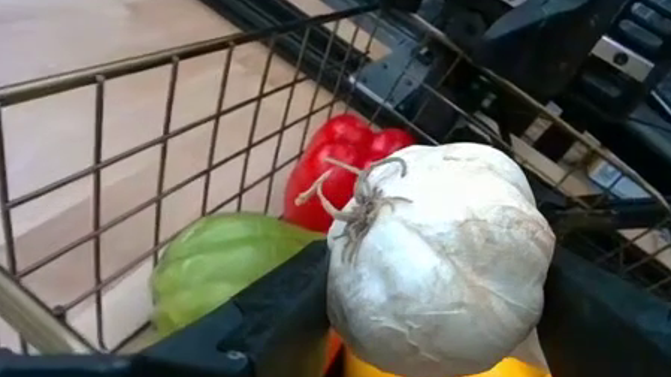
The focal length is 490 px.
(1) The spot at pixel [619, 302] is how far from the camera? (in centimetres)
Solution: 7.0 centimetres
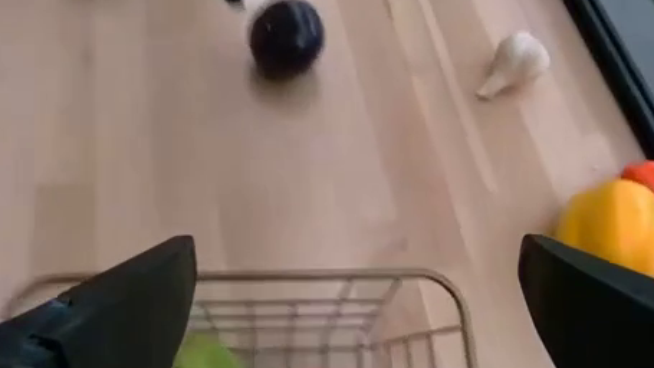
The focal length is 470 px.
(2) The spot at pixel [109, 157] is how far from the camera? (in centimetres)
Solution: 37.8 centimetres
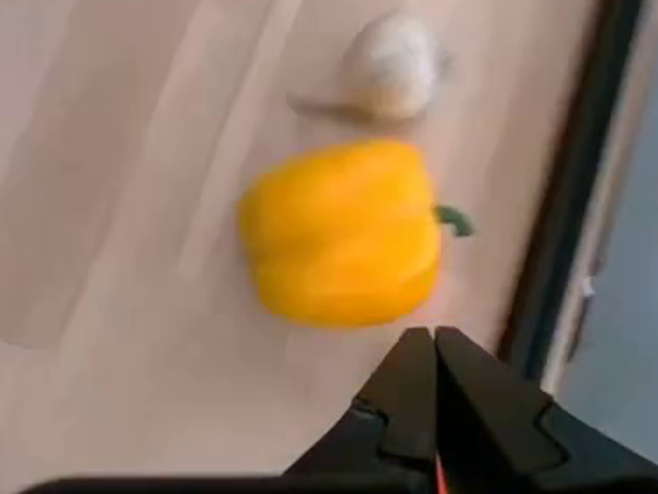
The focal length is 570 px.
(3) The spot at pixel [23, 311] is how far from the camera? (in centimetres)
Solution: 25.6 centimetres
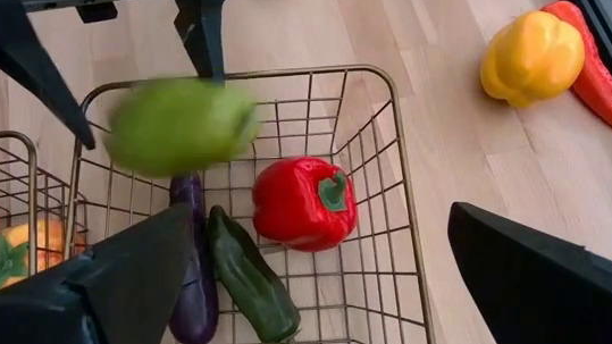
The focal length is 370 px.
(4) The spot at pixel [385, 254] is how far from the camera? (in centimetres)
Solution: 34.1 centimetres
